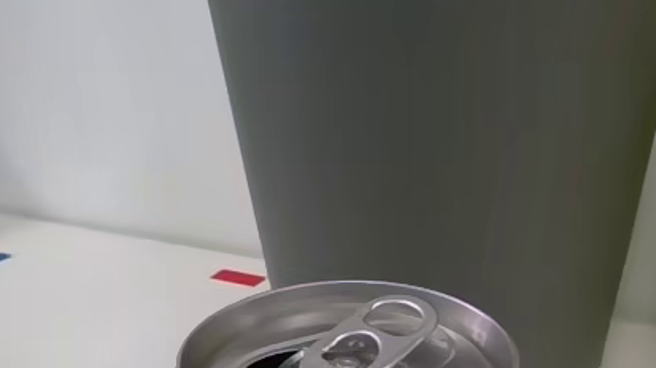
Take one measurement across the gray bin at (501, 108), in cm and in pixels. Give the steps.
Real size: about 16.9 cm
Edges: (227, 85), (640, 188)
Size in the image = sqrt((640 - 227)^2 + (188 - 85)^2) = 426 px
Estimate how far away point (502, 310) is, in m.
0.234
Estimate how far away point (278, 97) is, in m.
0.214
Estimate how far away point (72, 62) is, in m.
0.550
